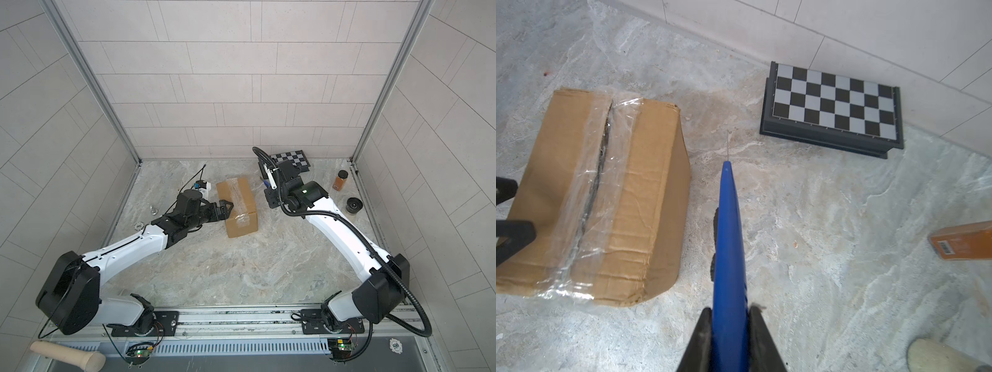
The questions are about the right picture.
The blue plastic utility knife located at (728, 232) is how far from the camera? Around 9.5 cm.
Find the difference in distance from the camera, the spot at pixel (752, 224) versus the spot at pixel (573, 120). Around 15.7 cm.
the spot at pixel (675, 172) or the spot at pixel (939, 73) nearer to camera The spot at pixel (675, 172).
